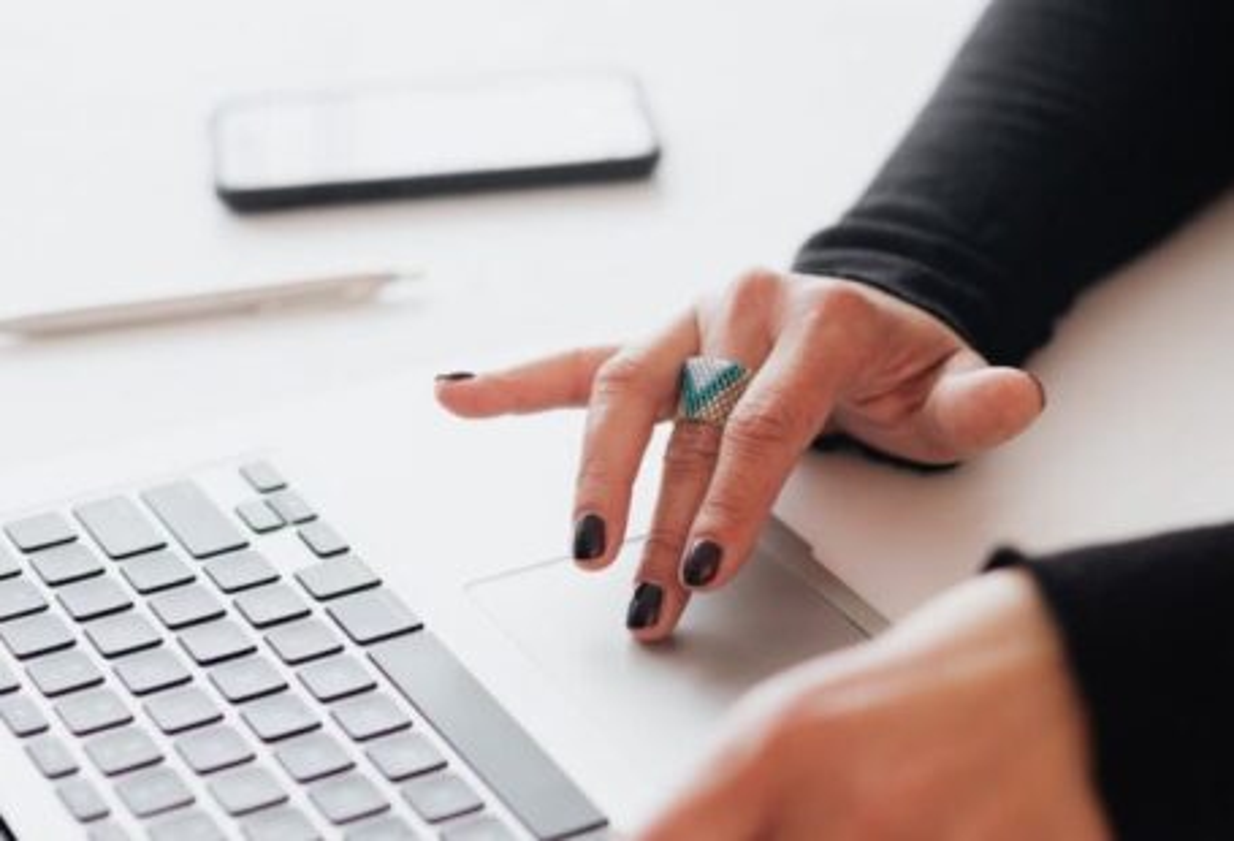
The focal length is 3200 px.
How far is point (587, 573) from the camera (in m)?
0.828
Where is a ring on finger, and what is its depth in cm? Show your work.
Position in the image: (711, 389)
Opposite edges: (676, 421), (739, 362)
Apparent size = √((739 - 676)² + (421 - 362)²) = 86 px
Physical size ≈ 2.3 cm
Depth = focal length × physical size / apparent size = 3200 × 2.3 / 86 = 85.6 cm
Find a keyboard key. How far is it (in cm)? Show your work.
Position in the image: (193, 519)
Opposite edges: (150, 489), (234, 549)
Apparent size = √((234 - 150)² + (549 - 489)²) = 103 px
Physical size ≈ 2.7 cm
Depth = focal length × physical size / apparent size = 3200 × 2.7 / 103 = 83.9 cm
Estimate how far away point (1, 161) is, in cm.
101.6
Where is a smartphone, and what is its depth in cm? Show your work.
Position in the image: (429, 137)
Opposite edges: (218, 153), (652, 126)
Apparent size = √((652 - 218)² + (153 - 126)²) = 435 px
Physical size ≈ 13.8 cm
Depth = focal length × physical size / apparent size = 3200 × 13.8 / 435 = 101.5 cm
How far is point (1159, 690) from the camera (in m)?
0.696
